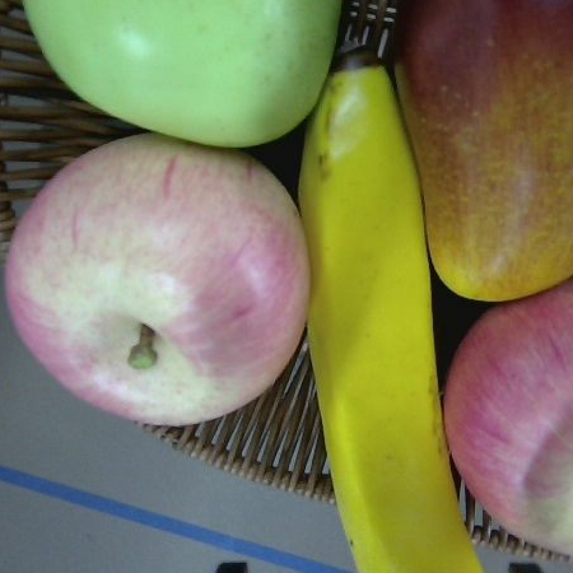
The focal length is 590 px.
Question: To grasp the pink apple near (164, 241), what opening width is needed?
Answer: I'd put it at 7.7cm.

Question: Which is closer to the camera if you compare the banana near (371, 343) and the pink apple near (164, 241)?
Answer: The pink apple is closer.

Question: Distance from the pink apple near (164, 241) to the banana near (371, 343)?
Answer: About 6.4cm, straight-line.

